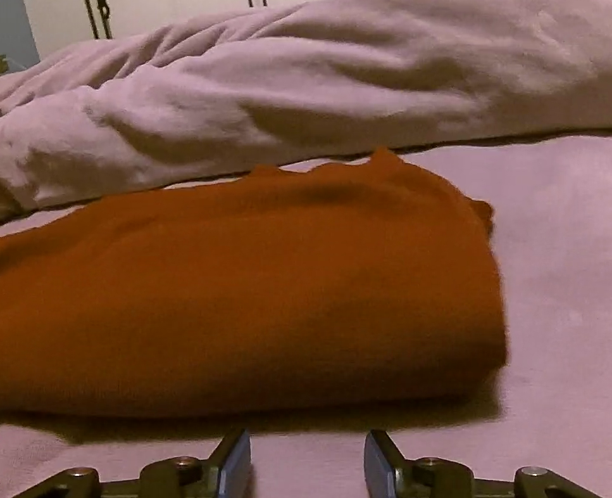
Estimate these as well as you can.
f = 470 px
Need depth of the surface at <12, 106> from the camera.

I'd estimate 26.0 inches.

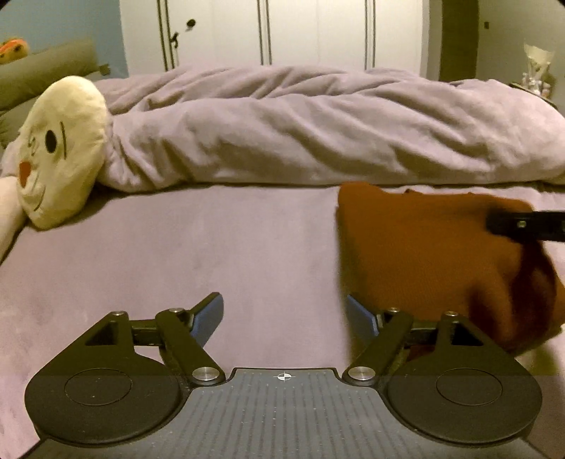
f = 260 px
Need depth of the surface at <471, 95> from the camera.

I'd estimate 13.9 inches.

